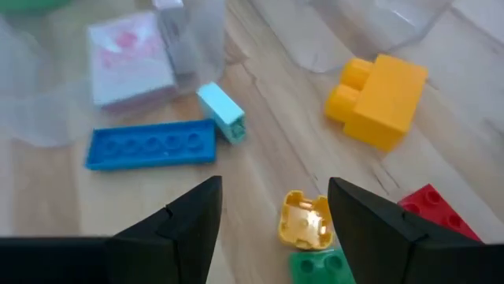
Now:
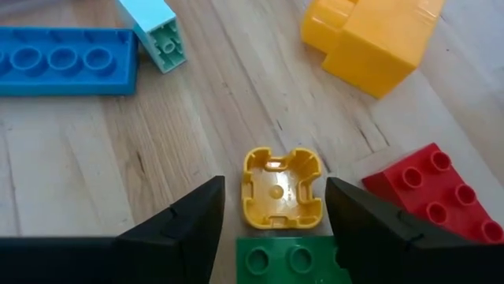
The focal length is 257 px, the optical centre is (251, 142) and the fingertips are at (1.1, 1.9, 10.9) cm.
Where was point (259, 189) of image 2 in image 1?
[293, 219]
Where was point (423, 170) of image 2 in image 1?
[420, 204]
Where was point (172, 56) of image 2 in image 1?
[239, 135]
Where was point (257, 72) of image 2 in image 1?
[296, 139]
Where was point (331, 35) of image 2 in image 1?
[346, 112]
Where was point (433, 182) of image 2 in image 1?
[429, 213]
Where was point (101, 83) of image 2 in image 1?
[197, 156]
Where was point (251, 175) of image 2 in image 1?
[288, 207]
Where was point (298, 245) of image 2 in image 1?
[331, 254]
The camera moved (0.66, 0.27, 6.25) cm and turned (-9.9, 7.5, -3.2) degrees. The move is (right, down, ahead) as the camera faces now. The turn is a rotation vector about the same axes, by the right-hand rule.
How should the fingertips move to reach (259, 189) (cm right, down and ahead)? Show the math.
Match in image 1: (293, 219)
Lens distortion: too large to triangulate
Depth by eye ~ 12.0 cm
Right of the camera = (x - centre x) * depth / focal length = (259 - 251) * 12.0 / 257 = 0.4 cm
Down from the camera = (y - centre y) * depth / focal length = (189 - 142) * 12.0 / 257 = 2.2 cm
Offset = (right, down, depth) - fingertips = (0.4, 2.2, 12.0) - (1.1, 1.9, 10.9) = (-0.7, 0.3, 1.1) cm
Between the fingers? maybe
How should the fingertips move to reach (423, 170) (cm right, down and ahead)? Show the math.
Match in image 1: (420, 204)
Lens distortion: small
Without the rotation = (420, 204) rotated by (9.9, -7.5, 3.2) degrees = (370, 163)
Disparity in x = 370 - 423 = -53 px
Pixels from centre = 370 - 251 = 119 px
Depth = (focal length * move right - pixels from centre * move ahead) / disparity = (257 * 0.66 - 119 * 6.25) / (-53) = (169.62 - 743.75) / (-53) = -574.13 / (-53) = 10.8 cm
Right of the camera = (x - centre x) * depth / focal length = (423 - 251) * 10.8 / 257 = 7.2 cm
Down from the camera = (y - centre y) * depth / focal length = (170 - 142) * 10.8 / 257 = 1.2 cm
Offset = (right, down, depth) - fingertips = (7.2, 1.2, 10.8) - (1.1, 1.9, 10.9) = (6.1, -0.7, -0.1) cm
Between the fingers? no
